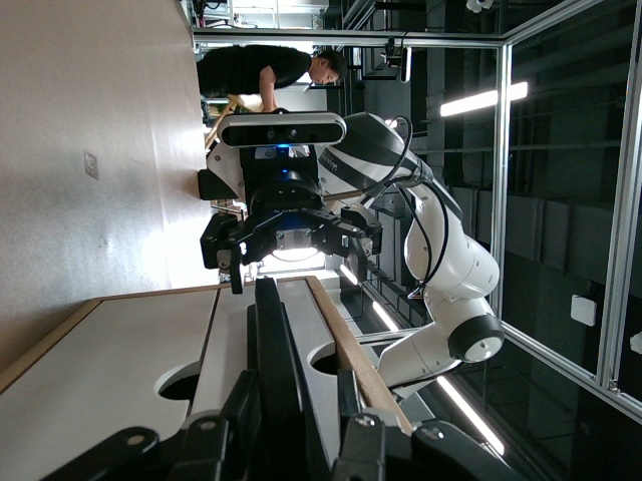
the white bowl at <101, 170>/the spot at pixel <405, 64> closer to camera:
no white bowl in view
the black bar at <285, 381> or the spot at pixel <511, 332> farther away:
spot at pixel <511, 332>
